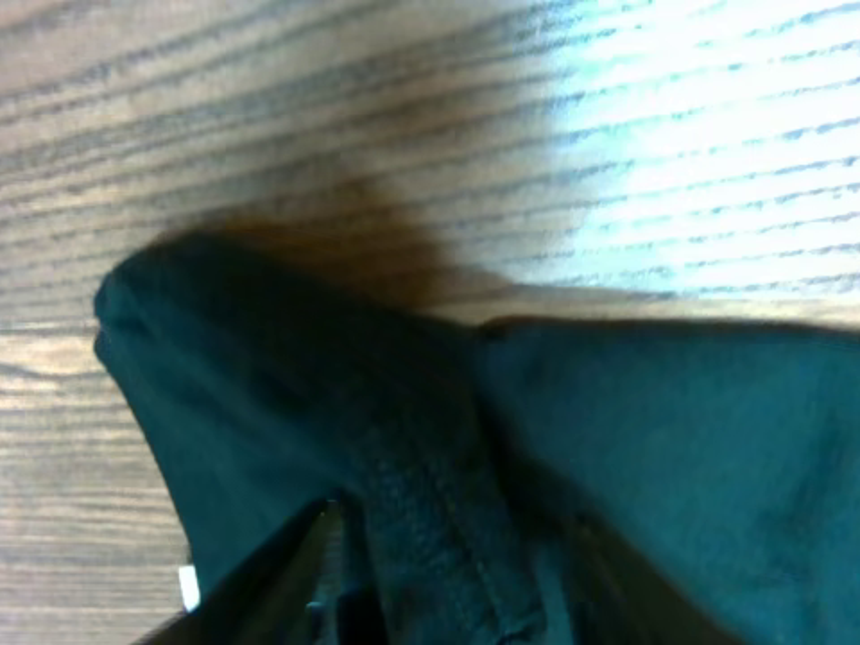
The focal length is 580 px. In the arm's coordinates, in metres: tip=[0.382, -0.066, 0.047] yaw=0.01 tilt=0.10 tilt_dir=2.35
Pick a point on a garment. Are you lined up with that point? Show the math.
Garment: at (783, 463)
Where the gripper would land: (460, 456)
Error right in the picture ≈ 0.078 m
Error up in the picture ≈ -0.017 m
Picture right, in the arm's axes = (cos(yaw), sin(yaw)) = (cos(0.01), sin(0.01)) = (1.000, 0.010)
Picture up, in the arm's axes = (-sin(yaw), cos(yaw)) = (-0.010, 1.000)
Move = error right × picture right + error up × picture up = 0.078 × (1.000, 0.010) + (-0.017) × (-0.010, 1.000) = (0.078, -0.016) m
Target = tip + move = (0.382, -0.066) + (0.078, -0.016) = (0.460, -0.082) m
Distance to move = √(0.078² + (-0.016)²) = 0.080 m
Lined up (within 0.02 m)? 0.080 ≥ 0.02, so no
